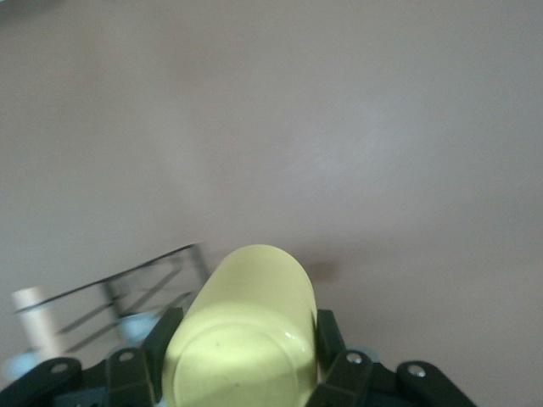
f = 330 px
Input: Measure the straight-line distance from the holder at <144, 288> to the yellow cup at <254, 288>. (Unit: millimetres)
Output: roughly 319 mm
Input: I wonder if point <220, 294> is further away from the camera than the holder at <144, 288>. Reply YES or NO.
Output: NO
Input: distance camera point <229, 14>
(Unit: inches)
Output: roughly 15.6 in
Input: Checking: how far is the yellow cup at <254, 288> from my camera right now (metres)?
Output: roughly 0.147 m
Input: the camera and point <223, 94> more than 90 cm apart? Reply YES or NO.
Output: NO
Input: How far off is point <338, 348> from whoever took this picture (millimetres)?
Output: roughly 120 mm
